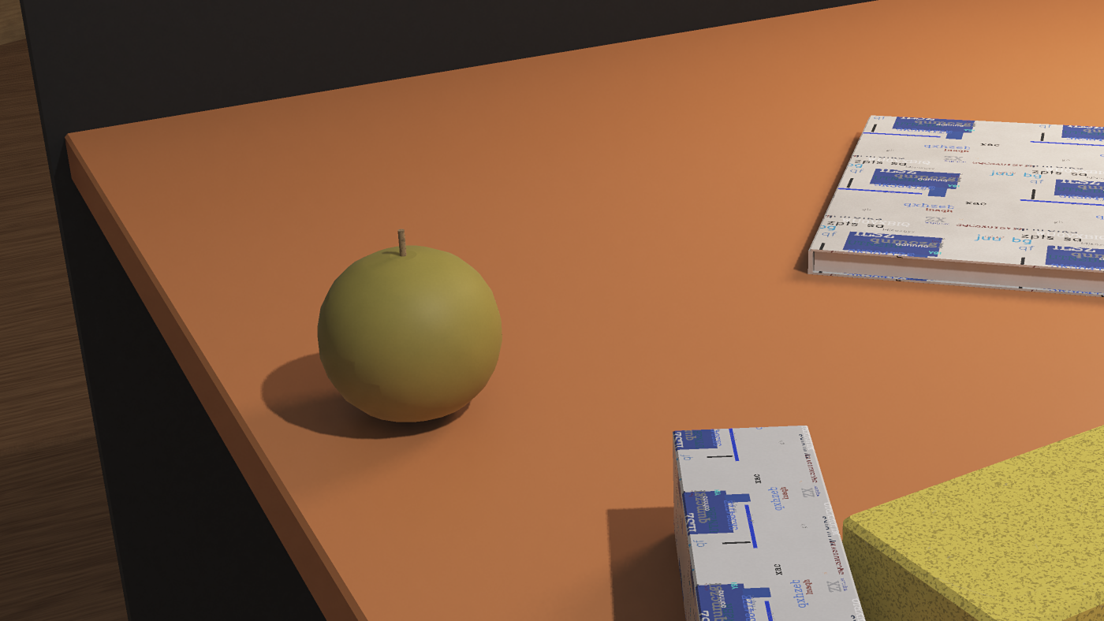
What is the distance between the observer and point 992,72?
3.415 feet

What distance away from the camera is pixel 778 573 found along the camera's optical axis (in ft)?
1.566

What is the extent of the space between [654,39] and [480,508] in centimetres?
61.2

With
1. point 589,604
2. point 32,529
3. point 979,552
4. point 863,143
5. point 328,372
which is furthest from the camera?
point 32,529

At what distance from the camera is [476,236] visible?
32.67 inches

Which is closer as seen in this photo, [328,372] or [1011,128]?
[328,372]

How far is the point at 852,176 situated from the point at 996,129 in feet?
0.350

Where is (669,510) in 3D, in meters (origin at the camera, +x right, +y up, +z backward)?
(0.041, -0.069, -0.586)

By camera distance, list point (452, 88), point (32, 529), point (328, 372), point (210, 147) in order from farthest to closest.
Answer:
1. point (32, 529)
2. point (452, 88)
3. point (210, 147)
4. point (328, 372)

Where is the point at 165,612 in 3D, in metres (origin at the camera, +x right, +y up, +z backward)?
(-0.263, -0.206, -1.156)

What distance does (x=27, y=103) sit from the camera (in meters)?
3.374

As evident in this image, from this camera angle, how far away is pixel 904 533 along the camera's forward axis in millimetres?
496

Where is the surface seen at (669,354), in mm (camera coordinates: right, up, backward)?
(49, -18, -699)

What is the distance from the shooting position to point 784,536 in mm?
495

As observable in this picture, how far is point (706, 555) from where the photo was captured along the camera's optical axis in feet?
1.598

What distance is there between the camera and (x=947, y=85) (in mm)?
1020

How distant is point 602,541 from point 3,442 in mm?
1640

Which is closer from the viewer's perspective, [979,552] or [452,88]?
[979,552]

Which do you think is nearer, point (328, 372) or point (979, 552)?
point (979, 552)

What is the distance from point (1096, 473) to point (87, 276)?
0.698m

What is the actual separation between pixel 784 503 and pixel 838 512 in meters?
0.075

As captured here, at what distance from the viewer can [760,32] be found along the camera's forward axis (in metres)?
1.148
